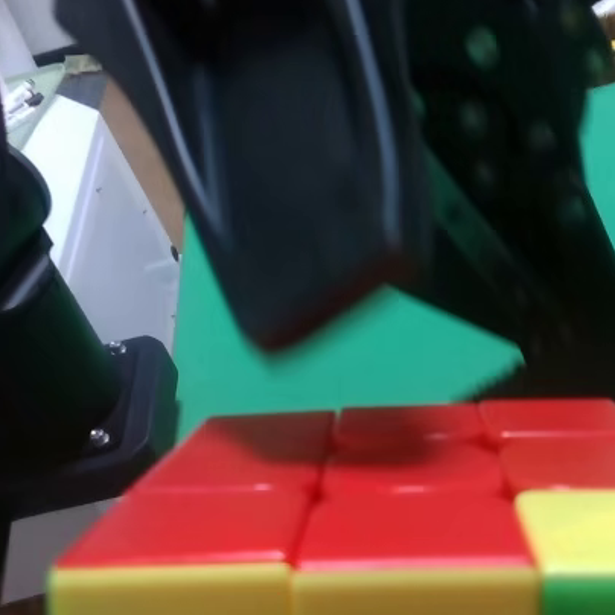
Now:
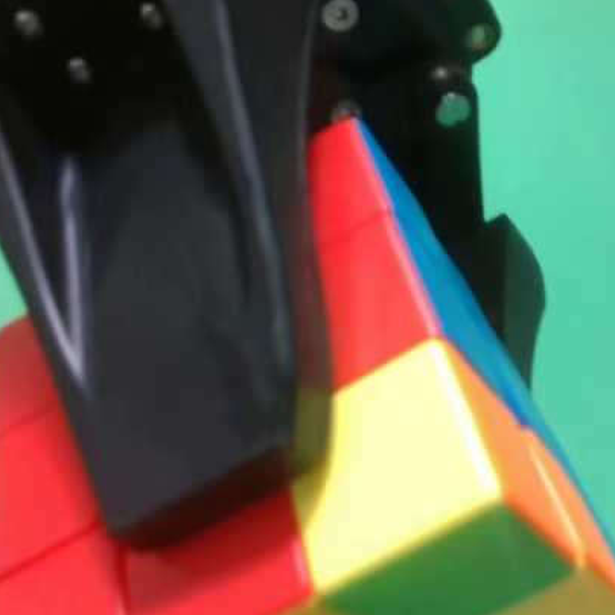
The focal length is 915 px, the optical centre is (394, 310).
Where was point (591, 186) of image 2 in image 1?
out of view
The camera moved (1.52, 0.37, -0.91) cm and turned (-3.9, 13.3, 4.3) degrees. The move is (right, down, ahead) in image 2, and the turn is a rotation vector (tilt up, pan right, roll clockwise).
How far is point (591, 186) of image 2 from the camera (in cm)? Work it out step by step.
Match in image 1: out of view, so can't triangulate
Estimated depth ~ 54.6 cm
